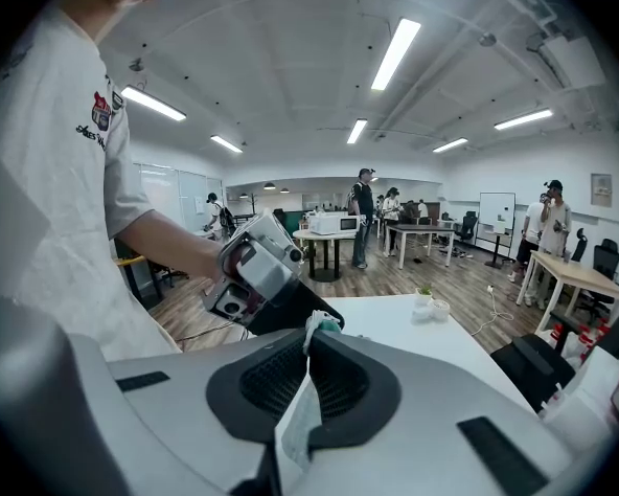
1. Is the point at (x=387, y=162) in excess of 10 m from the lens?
Nope
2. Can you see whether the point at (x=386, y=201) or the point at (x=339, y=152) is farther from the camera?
The point at (x=339, y=152)
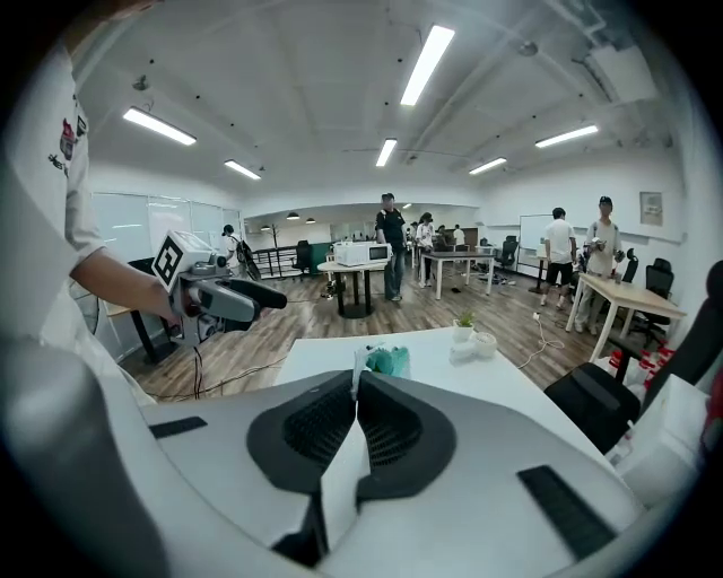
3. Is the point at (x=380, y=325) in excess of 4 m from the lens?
Nope
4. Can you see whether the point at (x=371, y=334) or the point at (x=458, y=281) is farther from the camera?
The point at (x=458, y=281)
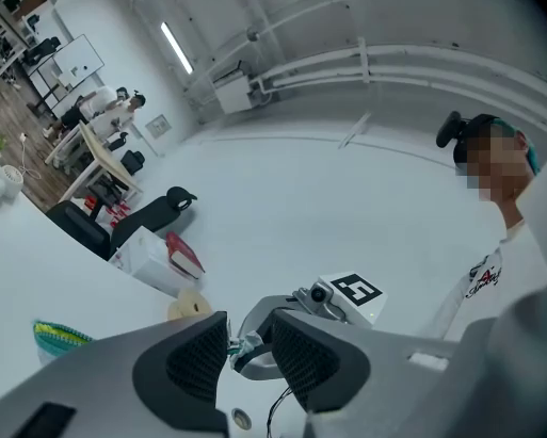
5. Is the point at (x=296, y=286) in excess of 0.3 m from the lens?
Yep
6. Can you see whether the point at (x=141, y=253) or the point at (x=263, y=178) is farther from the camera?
The point at (x=263, y=178)
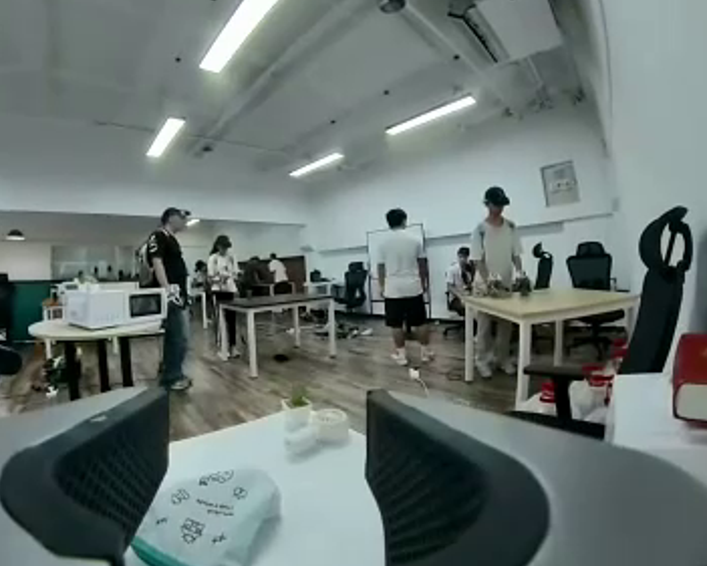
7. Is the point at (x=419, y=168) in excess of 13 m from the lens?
Nope
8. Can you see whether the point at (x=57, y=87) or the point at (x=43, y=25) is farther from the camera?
The point at (x=57, y=87)
